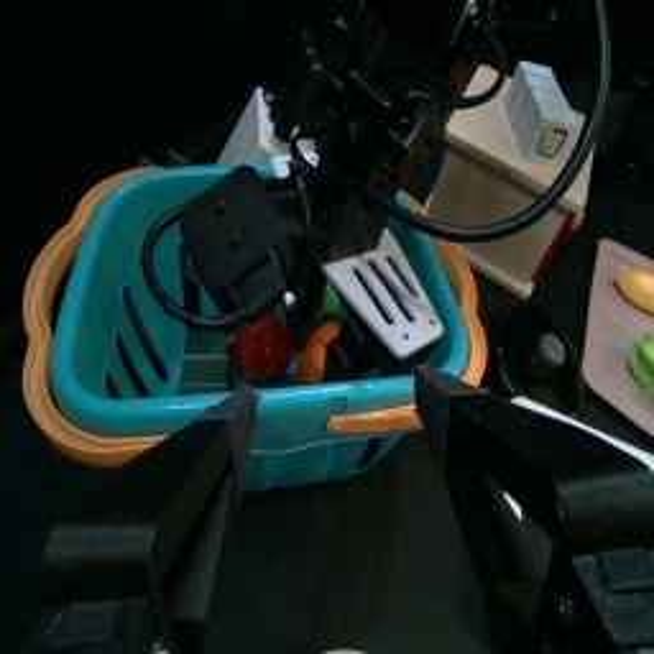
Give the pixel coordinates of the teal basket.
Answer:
(154,384)

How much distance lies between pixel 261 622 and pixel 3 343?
276 mm

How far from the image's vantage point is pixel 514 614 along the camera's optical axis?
3.87 inches

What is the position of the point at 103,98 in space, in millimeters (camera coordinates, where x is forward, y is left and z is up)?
(358, 203, 157)

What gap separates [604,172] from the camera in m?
0.604

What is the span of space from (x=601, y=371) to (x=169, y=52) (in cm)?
51.6

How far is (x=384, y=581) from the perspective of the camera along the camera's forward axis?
0.301 metres

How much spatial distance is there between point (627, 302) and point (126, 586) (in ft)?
1.887

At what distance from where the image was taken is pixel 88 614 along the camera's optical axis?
0.223 ft

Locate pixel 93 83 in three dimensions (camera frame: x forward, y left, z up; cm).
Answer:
(34.5, 20.4, 16.1)

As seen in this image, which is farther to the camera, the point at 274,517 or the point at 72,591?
the point at 274,517

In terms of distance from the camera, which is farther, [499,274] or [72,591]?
[499,274]

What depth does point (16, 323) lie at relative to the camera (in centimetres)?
34.6

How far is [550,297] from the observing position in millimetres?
469

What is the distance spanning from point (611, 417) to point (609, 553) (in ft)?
1.337

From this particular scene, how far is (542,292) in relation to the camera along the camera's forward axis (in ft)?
1.545

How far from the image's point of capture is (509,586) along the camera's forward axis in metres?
0.100

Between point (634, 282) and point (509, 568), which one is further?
point (634, 282)
